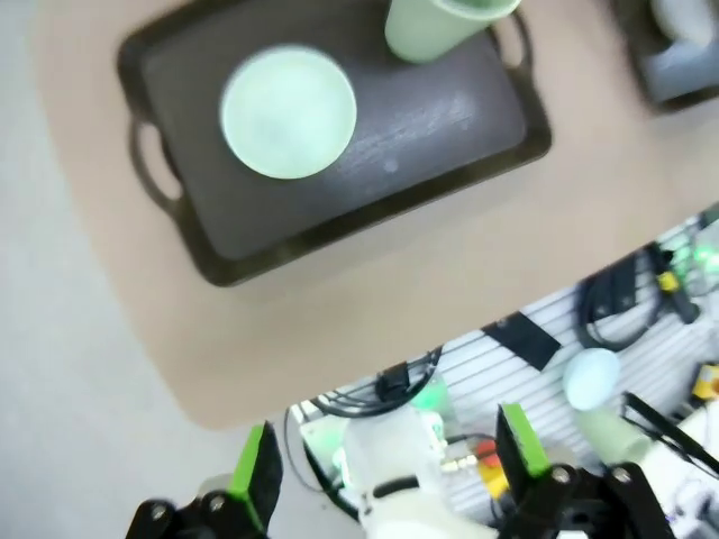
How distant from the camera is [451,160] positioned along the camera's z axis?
40.2 centimetres

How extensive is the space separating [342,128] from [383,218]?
0.347 ft

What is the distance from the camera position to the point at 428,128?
15.53 inches

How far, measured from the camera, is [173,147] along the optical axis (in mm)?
359

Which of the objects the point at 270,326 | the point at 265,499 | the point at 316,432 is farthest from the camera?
the point at 316,432

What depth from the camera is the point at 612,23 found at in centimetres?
36.0

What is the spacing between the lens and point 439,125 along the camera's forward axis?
394mm

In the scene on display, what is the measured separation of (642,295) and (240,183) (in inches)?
28.85

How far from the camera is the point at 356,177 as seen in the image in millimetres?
398

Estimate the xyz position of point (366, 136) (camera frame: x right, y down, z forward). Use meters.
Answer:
(0.015, -0.141, 0.388)

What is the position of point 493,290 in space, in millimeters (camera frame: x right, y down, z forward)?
(167, 14, 462)

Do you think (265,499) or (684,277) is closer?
(265,499)

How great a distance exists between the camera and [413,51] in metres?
0.337

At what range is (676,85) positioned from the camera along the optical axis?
39.3 cm

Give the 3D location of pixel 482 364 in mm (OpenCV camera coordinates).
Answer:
(221, 146, 655)

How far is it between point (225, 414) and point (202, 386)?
0.143ft

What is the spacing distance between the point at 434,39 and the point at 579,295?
0.551 m

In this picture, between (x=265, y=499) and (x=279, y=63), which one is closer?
(x=265, y=499)

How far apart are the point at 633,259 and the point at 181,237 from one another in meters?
0.710

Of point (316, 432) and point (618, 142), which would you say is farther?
point (316, 432)

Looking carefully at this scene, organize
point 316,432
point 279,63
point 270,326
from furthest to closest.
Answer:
point 316,432
point 270,326
point 279,63

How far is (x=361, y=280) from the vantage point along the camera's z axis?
434 mm

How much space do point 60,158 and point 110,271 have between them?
0.135 metres
